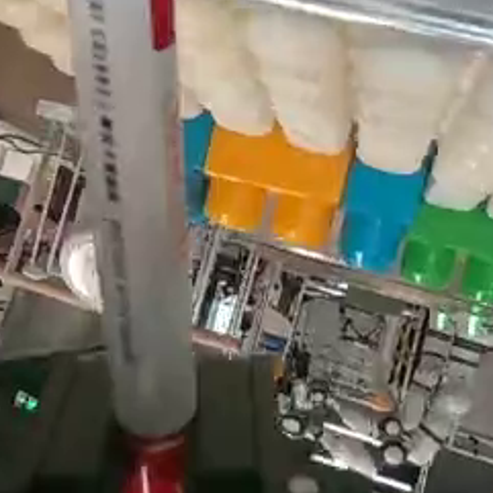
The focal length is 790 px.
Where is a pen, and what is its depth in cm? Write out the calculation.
Pixel: (111, 58)
Endpoints: (80, 113), (176, 107)
Size in pixels = sqrt((176 - 80)^2 + (113 - 107)^2) = 96 px
Actual size ≈ 1.3 cm
Depth = focal length * actual size / size in pixels = 790 * 1.3 / 96 = 10.7 cm
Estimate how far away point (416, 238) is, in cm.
39.8
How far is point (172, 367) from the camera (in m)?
0.120
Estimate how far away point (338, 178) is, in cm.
34.4
